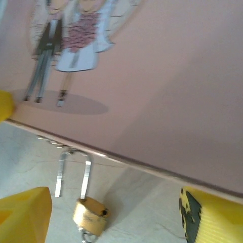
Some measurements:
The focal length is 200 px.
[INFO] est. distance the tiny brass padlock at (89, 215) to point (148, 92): 0.125 meters
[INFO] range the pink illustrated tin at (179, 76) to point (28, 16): 0.144 meters
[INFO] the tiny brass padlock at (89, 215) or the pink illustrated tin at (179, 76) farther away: the tiny brass padlock
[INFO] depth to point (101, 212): 0.173 meters
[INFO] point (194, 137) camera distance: 0.075 meters
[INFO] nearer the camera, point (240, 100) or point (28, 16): point (240, 100)
